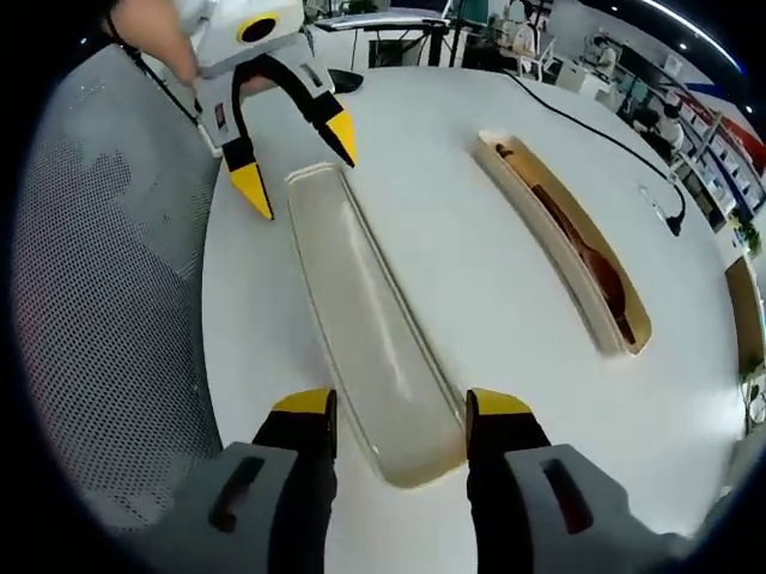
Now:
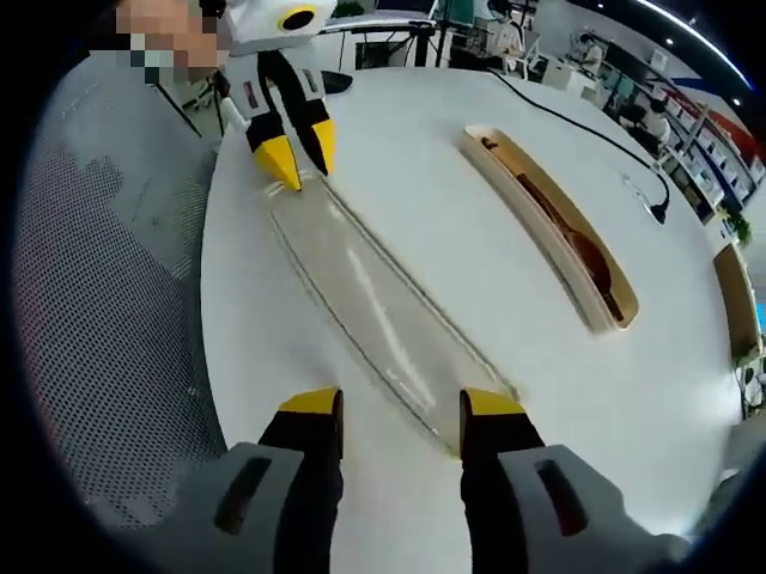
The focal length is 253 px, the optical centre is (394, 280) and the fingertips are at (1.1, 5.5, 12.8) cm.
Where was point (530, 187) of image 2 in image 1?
[546, 199]
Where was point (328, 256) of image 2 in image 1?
[330, 256]
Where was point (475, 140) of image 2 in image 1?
[489, 146]
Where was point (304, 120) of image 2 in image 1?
[317, 115]
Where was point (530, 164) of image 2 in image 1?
[546, 174]
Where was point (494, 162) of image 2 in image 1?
[509, 170]
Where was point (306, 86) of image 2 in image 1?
[311, 84]
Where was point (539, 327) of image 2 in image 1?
[547, 350]
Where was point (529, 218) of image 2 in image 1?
[544, 234]
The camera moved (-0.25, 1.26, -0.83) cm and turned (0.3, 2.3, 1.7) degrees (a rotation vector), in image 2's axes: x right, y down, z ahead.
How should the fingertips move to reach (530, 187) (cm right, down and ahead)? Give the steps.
Match in image 1: (546, 199)
Lens distortion: too large to triangulate
Depth by eye ≈ 19.9 cm
Right of the camera ≈ 12.7 cm
Down from the camera ≈ -8.6 cm
From the fingertips = (right, down, depth) - fingertips = (12.7, -8.6, 19.9) - (1.1, 5.5, 12.8) = (11.6, -14.1, 7.1) cm
Between the fingers? no
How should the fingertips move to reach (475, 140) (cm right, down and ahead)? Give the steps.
Match in image 1: (489, 146)
Lens distortion: too large to triangulate
Depth by eye ≈ 21.5 cm
Right of the camera ≈ 8.1 cm
Down from the camera ≈ -13.9 cm
From the fingertips = (right, down, depth) - fingertips = (8.1, -13.9, 21.5) - (1.1, 5.5, 12.8) = (7.0, -19.4, 8.7) cm
Between the fingers? no
